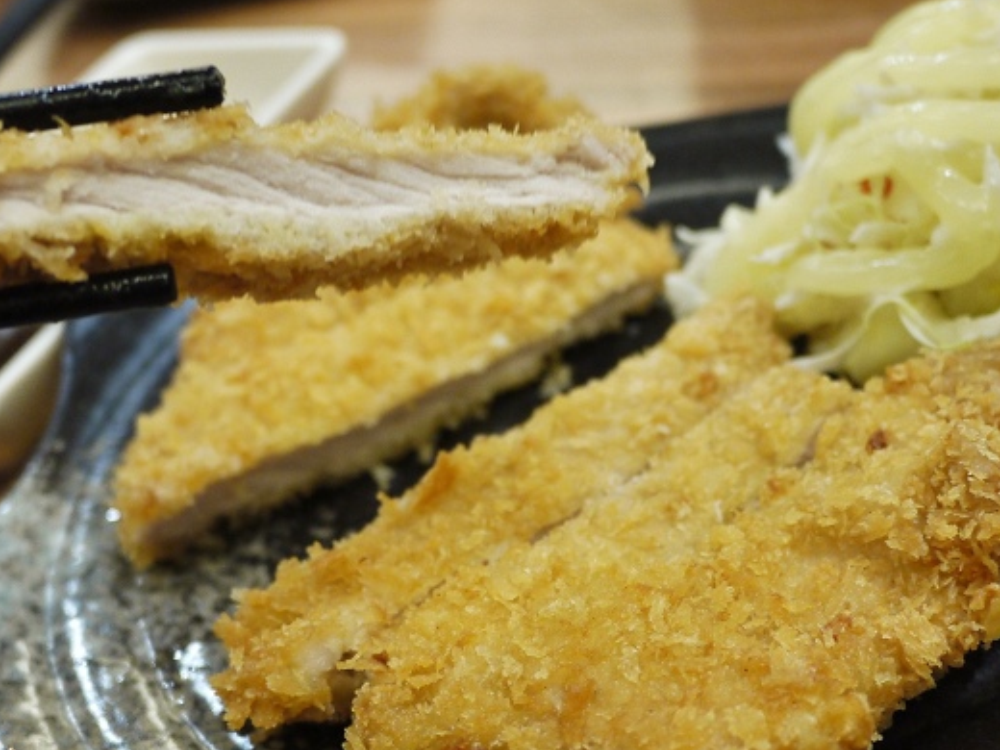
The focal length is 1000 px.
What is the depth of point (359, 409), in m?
0.233
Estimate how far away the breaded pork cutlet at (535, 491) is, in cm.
19.7
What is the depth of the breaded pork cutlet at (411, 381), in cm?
24.0
